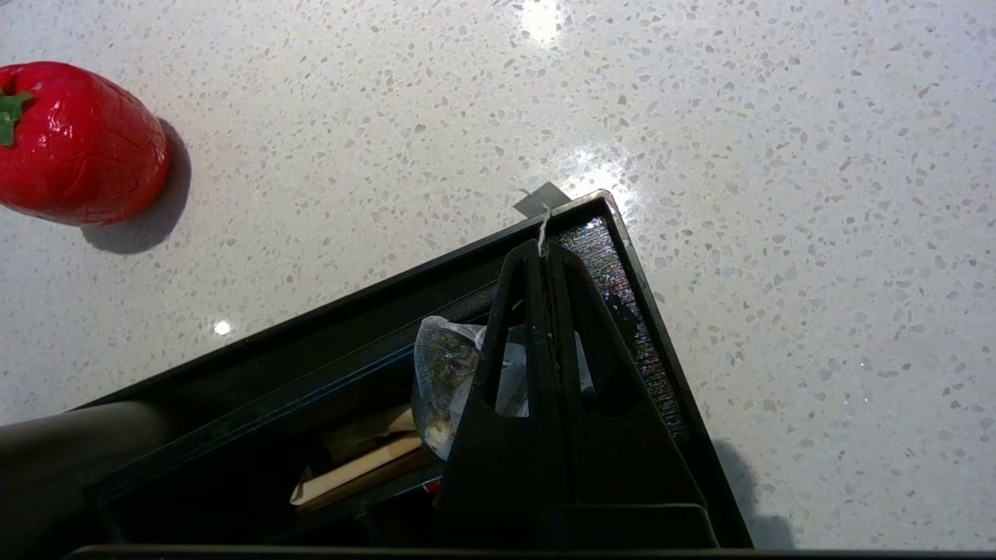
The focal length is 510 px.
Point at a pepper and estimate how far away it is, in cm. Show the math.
Location: (78, 144)
Endpoints: (86, 70), (86, 225)
Apparent span = 225 - 70 = 155 px
Actual span: about 6.8 cm
Depth = focal length * actual span / apparent span = 510 * 6.8 / 155 = 22.4 cm
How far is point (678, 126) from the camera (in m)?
0.202
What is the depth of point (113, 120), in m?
0.210
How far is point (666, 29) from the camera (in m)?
0.202
